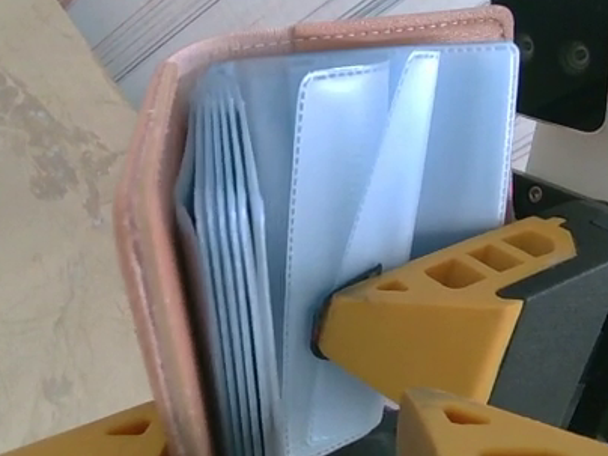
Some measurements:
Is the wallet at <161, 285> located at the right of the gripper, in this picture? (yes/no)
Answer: no
